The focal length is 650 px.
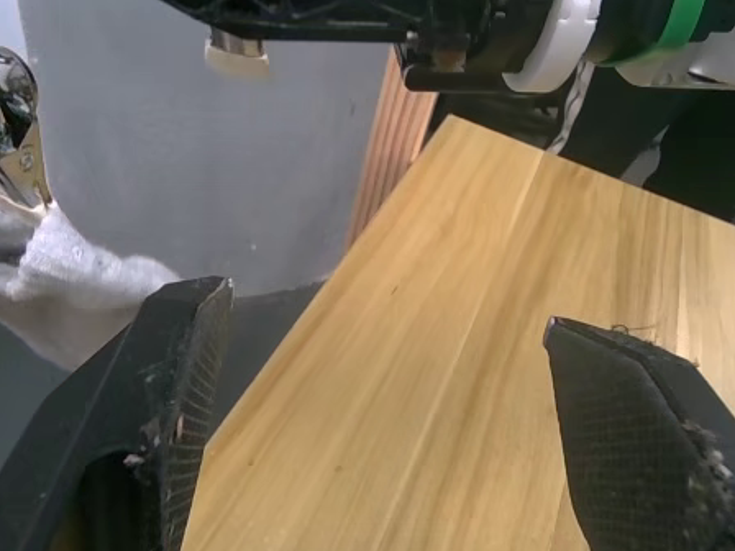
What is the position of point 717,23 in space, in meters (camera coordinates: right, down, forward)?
(0.094, -0.068, 0.174)

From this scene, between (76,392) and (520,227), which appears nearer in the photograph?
(76,392)

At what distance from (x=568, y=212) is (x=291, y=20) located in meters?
0.406

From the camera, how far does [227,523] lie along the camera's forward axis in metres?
0.292

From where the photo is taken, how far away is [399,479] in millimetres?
328

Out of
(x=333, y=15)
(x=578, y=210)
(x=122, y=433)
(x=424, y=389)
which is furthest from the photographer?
(x=578, y=210)

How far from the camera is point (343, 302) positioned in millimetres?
406

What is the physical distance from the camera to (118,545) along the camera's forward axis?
0.065 m

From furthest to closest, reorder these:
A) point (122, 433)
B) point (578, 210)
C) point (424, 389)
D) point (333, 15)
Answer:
point (578, 210) → point (424, 389) → point (333, 15) → point (122, 433)

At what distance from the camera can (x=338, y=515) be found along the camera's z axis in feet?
1.006

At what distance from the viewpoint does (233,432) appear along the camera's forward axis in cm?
32.5

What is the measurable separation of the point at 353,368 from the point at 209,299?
11.42 inches

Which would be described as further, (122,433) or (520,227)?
(520,227)

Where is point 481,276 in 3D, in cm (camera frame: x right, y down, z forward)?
(7.9, 0.1, 45.1)

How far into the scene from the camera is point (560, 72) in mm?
181

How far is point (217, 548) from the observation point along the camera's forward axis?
283 mm

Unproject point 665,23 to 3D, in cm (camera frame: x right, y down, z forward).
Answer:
(7.8, -6.6, 17.0)

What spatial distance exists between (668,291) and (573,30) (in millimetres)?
367

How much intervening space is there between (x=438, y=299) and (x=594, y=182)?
222 millimetres

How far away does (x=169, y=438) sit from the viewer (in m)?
0.066

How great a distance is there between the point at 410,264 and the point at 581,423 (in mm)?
350

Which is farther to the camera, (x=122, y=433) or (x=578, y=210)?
(x=578, y=210)

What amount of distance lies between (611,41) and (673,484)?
144mm
